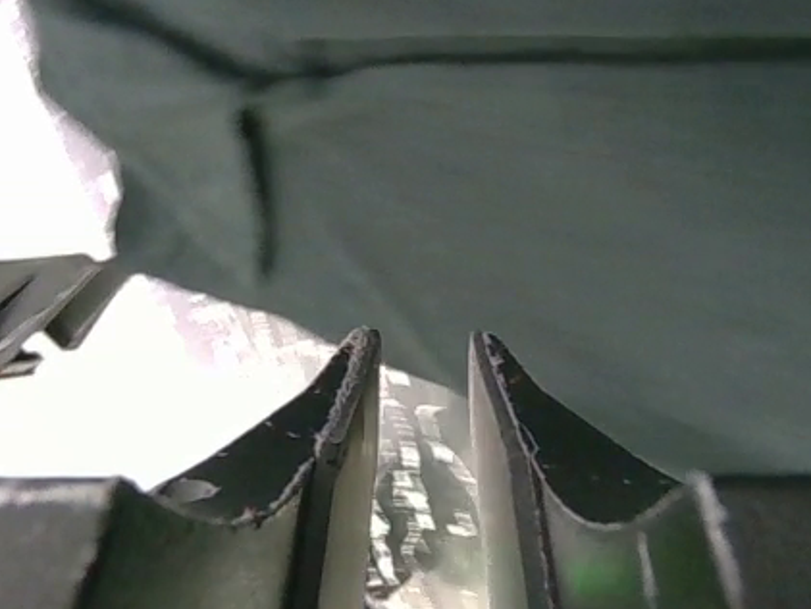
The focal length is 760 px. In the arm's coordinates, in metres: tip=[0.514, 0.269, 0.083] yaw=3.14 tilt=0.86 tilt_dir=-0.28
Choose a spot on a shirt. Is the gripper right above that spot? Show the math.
Shirt: at (578, 124)
Where the gripper would land: (630, 210)
Offset right in the picture ~ -0.017 m
Offset up in the picture ~ 0.017 m
Picture right, in the arm's axes = (cos(yaw), sin(yaw)) = (cos(3.14), sin(3.14)) = (-1.000, 0.002)
Picture up, in the arm's axes = (-sin(yaw), cos(yaw)) = (-0.002, -1.000)
Move = offset right * picture right + offset up * picture up = -0.017 * (-1.000, 0.002) + 0.017 * (-0.002, -1.000) = (0.017, -0.017) m
New position = tip + move = (0.514, 0.269) + (0.017, -0.017) = (0.531, 0.252) m
Length of the move = sqrt(0.017**2 + (-0.017)**2) = 0.024 m
Lined up (within 0.02 m)? 0.024 >= 0.02, so no
